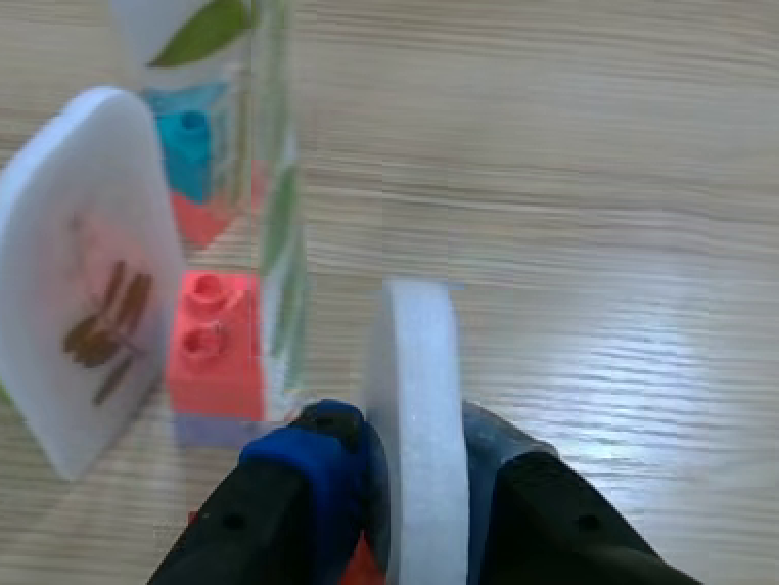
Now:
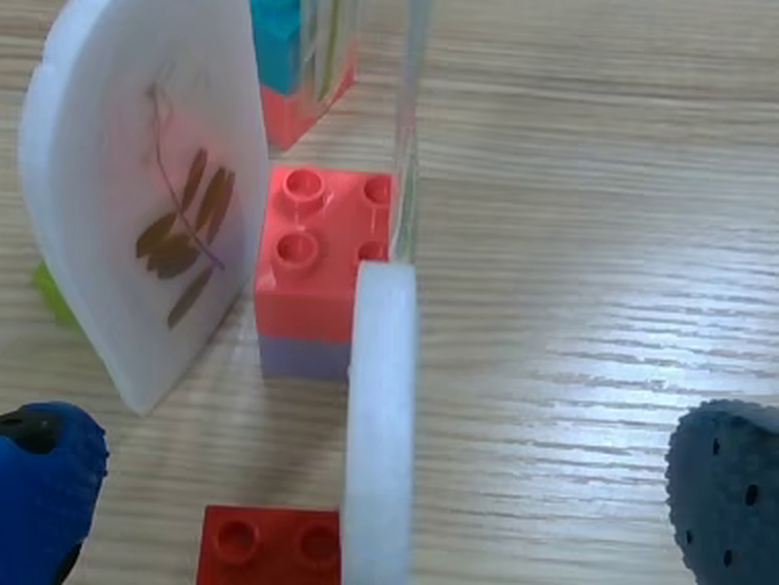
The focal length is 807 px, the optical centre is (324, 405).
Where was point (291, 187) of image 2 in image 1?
[197, 290]
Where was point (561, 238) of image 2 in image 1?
hidden
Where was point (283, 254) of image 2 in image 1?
[189, 347]
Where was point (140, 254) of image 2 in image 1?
[67, 349]
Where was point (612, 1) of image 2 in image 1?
[486, 121]
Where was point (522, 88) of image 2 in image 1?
[408, 196]
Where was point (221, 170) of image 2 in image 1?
[139, 276]
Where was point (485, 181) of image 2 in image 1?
[375, 276]
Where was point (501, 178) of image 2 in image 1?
[389, 274]
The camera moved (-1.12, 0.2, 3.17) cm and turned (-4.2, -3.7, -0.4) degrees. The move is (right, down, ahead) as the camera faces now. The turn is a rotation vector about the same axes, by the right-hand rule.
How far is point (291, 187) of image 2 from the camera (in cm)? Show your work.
Match in image 1: (197, 290)
Lens distortion: small
With the camera's turn undone = (197, 290) rotated by (4.2, 3.7, 0.4) degrees = (250, 229)
Shift in y = 229 - 187 = 42 px
Pixels from centre = 229 - 405 = -176 px
Depth = (focal length · move down - pixels from centre · move ahead) / shift = (807 · 0.2 - (-176) · 3.17) / 42 = (161.4 - (-557.92)) / 42 = 719.32 / 42 = 17.1 cm
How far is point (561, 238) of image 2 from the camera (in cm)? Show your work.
Match in image 1: hidden, so can't triangulate
Estimated depth ≈ 21.5 cm
